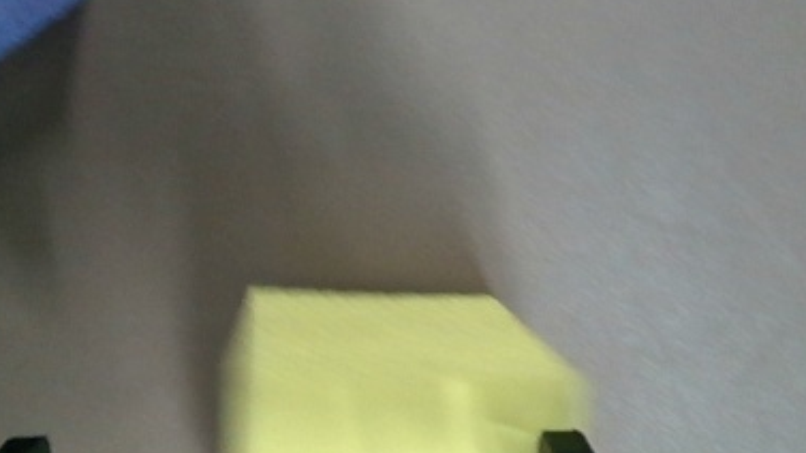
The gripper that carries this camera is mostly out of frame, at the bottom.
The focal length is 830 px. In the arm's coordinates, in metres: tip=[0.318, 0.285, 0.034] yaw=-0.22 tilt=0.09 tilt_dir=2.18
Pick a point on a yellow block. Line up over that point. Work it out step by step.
Yellow block: pixel (388, 417)
Where the gripper would land: (298, 445)
Offset right in the picture ≈ 0.019 m
Offset up in the picture ≈ 0.013 m
Picture right, in the arm's axes = (cos(yaw), sin(yaw)) = (cos(-0.22), sin(-0.22)) = (0.976, -0.218)
Picture up, in the arm's axes = (-sin(yaw), cos(yaw)) = (0.218, 0.976)
Move = offset right × picture right + offset up × picture up = 0.019 × (0.976, -0.218) + 0.013 × (0.218, 0.976) = (0.021, 0.009) m
Target = tip + move = (0.318, 0.285) + (0.021, 0.009) = (0.339, 0.294) m
Distance to move = √(0.021² + 0.009²) = 0.023 m
Lined up before moving (within 0.02 m)? 0.023 ≥ 0.02, so no
